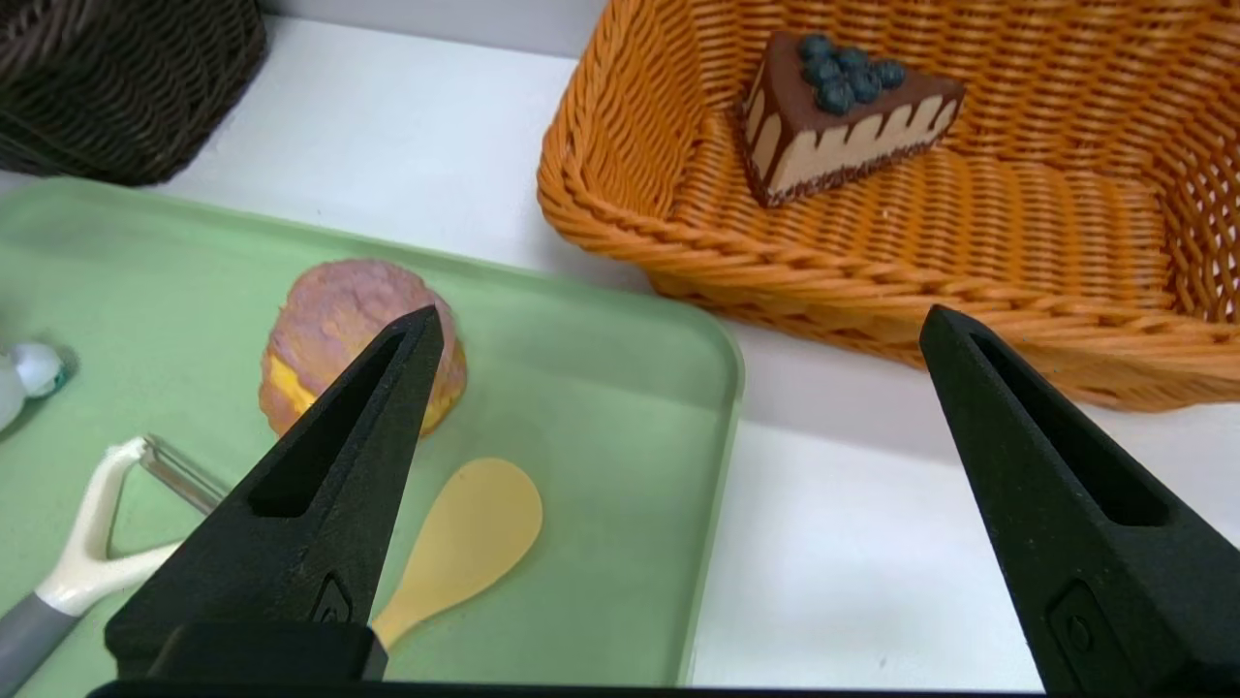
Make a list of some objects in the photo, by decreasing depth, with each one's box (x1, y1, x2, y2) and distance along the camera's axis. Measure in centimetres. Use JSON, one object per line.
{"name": "orange wicker basket", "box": [538, 0, 1240, 411], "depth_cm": 29.4}
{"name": "black wicker basket", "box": [0, 0, 265, 185], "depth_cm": 28.9}
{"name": "green tray", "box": [0, 179, 744, 698], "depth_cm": 26.6}
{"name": "chocolate cake slice", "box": [740, 32, 965, 207], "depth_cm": 26.3}
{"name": "white and teal object", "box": [0, 343, 68, 430], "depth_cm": 25.9}
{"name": "wooden spoon", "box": [372, 459, 542, 650], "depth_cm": 23.6}
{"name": "white vegetable peeler", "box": [0, 436, 223, 698], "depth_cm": 22.2}
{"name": "round bread bun", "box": [259, 260, 467, 435], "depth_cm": 21.7}

